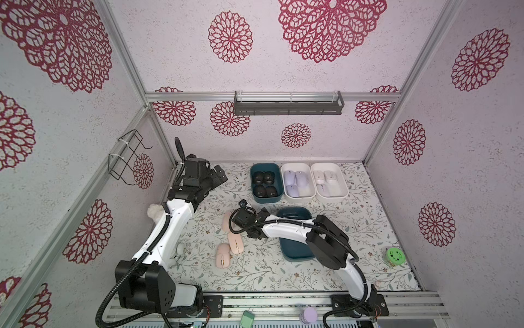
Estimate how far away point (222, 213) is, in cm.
100.8
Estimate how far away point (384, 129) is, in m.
1.074
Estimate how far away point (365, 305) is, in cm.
64.2
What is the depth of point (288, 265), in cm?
85.4
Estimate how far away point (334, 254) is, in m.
0.535
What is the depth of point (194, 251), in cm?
89.3
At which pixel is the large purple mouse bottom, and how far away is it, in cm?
(302, 178), 112.1 cm
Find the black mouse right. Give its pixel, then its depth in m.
(257, 176), 1.130 m
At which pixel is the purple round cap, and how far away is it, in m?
(308, 315), 0.658 m
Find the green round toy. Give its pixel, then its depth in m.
(394, 256), 0.830 m
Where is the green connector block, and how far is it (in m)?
(247, 317), 0.711 m
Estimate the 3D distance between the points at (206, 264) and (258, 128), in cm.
72.0
